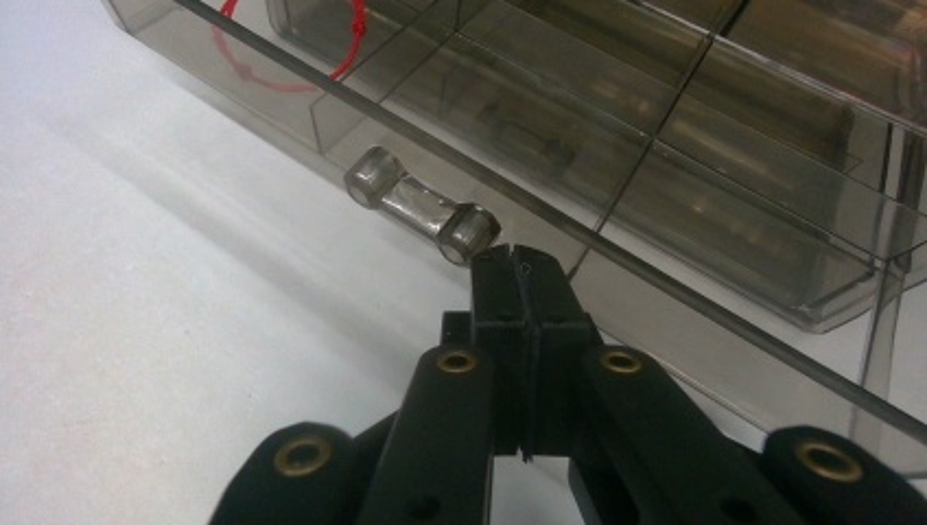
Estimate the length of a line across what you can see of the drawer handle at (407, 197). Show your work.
Actual size ≈ 3.0 cm
Opposite edges: (355, 163), (485, 247)
Apparent size = √((485 - 355)² + (247 - 163)²) = 155 px
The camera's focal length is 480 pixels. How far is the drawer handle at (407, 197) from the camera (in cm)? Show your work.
Distance from the camera = focal length · actual size / apparent size = 480 · 3.0 / 155 = 9.3 cm
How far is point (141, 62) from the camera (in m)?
0.181
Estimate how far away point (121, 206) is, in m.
0.149
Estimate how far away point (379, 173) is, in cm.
9.1
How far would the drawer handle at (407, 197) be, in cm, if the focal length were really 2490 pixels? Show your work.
Distance from the camera = focal length · actual size / apparent size = 2490 · 3.0 / 155 = 48.2 cm
